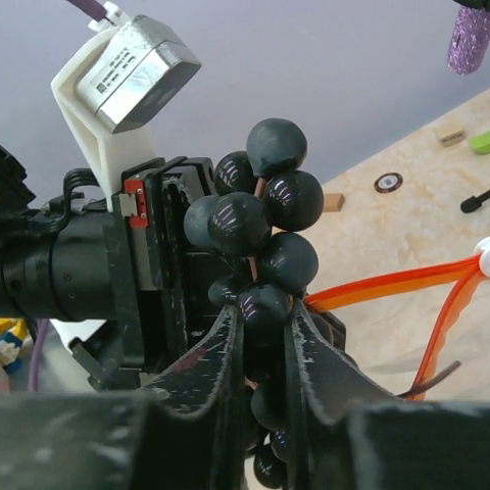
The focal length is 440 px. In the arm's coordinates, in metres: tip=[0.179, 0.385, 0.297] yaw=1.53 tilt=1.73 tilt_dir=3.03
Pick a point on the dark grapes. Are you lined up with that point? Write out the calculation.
Dark grapes: pixel (261, 218)
Spot straight below the gripper: (269, 308)
Gap right in the image ~ 0.011 m
Gap up in the image ~ 0.009 m
Image right, in the arm's axes = (cos(yaw), sin(yaw)) = (cos(1.53), sin(1.53)) = (0.041, 0.999)
Image up, in the arm's axes = (-sin(yaw), cos(yaw)) = (-0.999, 0.041)
Move = gap right * image right + gap up * image up = 0.011 * (0.041, 0.999) + 0.009 * (-0.999, 0.041) = (-0.009, 0.011) m
Goal = tip + move = (0.179, 0.385) + (-0.009, 0.011) = (0.170, 0.396) m
Distance to move = sqrt((-0.009)**2 + 0.011**2) = 0.014 m
Lined up (within 0.02 m)? 0.014 < 0.02, so yes
